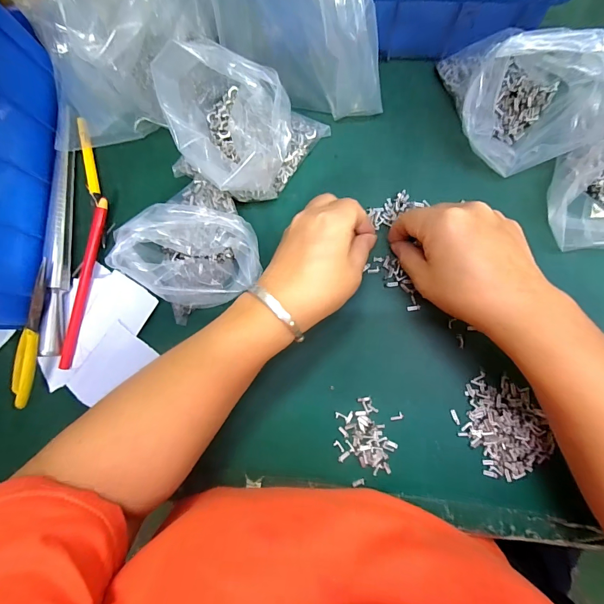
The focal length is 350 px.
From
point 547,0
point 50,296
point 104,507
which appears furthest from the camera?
point 50,296

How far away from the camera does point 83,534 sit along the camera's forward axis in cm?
17.9

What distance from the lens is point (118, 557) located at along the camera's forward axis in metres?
0.201

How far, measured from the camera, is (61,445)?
21.7cm

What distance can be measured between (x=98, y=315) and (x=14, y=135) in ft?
0.550

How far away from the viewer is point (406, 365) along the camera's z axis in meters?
0.292

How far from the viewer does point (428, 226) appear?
0.235m

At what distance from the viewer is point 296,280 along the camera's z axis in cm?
23.8

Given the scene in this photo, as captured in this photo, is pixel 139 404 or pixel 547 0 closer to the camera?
pixel 139 404

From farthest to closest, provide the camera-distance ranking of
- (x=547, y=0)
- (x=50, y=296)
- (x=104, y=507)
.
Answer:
(x=50, y=296) > (x=547, y=0) > (x=104, y=507)

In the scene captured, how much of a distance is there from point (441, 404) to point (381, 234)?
0.150 meters

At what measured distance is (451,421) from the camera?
28.4cm

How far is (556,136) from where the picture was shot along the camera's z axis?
10.62 inches

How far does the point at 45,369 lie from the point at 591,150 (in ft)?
1.585

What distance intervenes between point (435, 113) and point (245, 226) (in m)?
0.197

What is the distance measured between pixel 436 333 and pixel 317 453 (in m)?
0.141

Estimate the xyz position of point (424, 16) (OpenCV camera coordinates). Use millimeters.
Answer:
(96, -225, 277)

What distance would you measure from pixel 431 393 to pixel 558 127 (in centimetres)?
22.8

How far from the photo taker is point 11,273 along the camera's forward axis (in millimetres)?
309

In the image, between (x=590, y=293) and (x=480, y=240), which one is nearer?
(x=480, y=240)

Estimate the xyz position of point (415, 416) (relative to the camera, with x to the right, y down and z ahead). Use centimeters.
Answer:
(9.2, 9.4, 28.7)

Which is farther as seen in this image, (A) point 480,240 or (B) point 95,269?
(B) point 95,269

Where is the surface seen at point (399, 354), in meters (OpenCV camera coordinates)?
(0.081, 0.044, 0.293)
